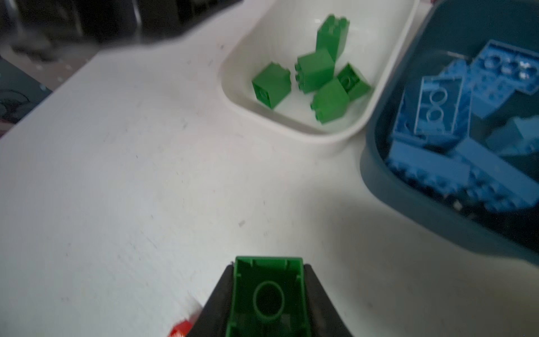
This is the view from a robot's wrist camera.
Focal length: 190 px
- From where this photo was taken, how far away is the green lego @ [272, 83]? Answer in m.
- Looks like 0.233 m.
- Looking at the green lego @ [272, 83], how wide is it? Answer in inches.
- Around 2.0 in across.
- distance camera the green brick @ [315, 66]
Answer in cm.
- Looks like 23.3 cm.
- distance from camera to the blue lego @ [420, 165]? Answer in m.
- Somewhere near 0.172 m.
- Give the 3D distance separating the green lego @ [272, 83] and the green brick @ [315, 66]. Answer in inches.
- It comes to 2.2 in.
